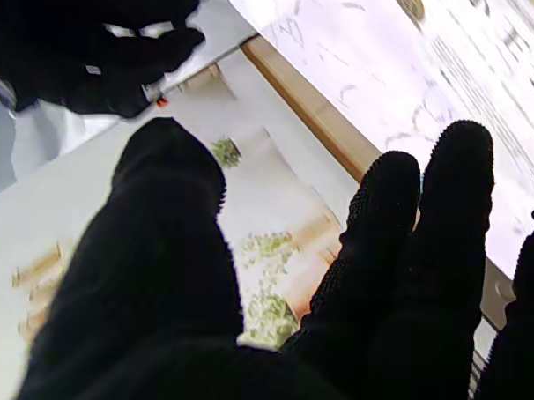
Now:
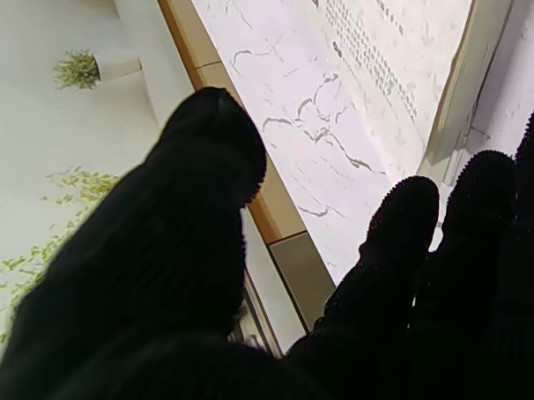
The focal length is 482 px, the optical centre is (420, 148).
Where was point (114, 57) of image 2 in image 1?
[244, 133]
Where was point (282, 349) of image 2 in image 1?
hidden
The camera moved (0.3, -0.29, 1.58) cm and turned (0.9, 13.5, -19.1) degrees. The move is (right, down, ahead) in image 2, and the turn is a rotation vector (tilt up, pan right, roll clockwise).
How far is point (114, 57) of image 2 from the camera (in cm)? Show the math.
In image 1: (244, 133)
Lens distortion: small
Without the rotation = (244, 133) rotated by (-0.9, -13.5, 19.1) degrees = (119, 55)
Parallax in x = 119 - 114 = 5 px, too small to triangulate
Depth: about 83.9 cm
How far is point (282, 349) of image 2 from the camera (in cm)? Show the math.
In image 1: hidden, so can't triangulate
Depth: about 54.9 cm
